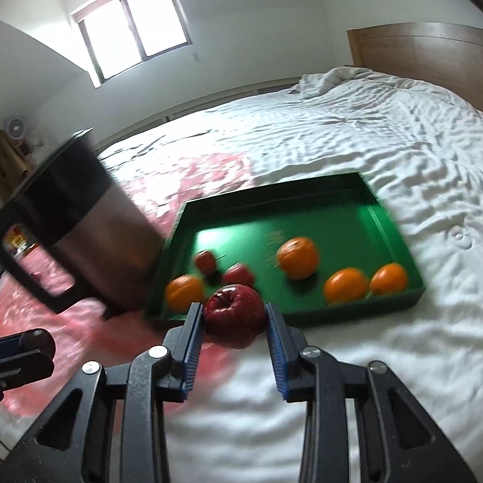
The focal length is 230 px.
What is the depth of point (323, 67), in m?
1.428
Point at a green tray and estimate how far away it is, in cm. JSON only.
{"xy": [245, 225], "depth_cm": 34.2}
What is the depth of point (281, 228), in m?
0.318
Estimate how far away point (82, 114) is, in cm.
155.2
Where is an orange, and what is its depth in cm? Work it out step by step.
Pixel: (297, 257)
Edge pixels: (282, 270), (315, 246)
Apparent size = √((315 - 282)² + (270 - 246)²) = 41 px
Physical size ≈ 4.5 cm
Distance = focal length × physical size / apparent size = 230 × 4.5 / 41 = 25.2 cm
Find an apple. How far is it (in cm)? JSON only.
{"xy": [235, 311], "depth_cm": 10.4}
